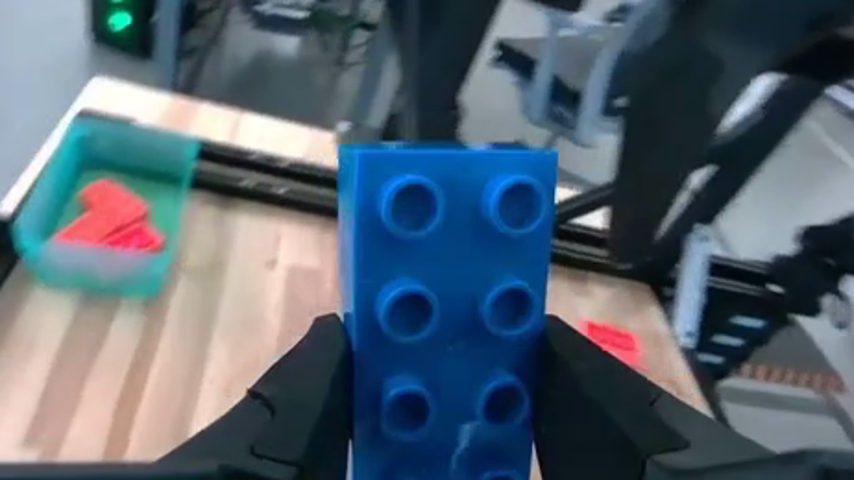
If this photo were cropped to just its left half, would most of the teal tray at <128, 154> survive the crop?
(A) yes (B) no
(A)
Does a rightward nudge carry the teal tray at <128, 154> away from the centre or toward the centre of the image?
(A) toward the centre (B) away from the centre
(A)
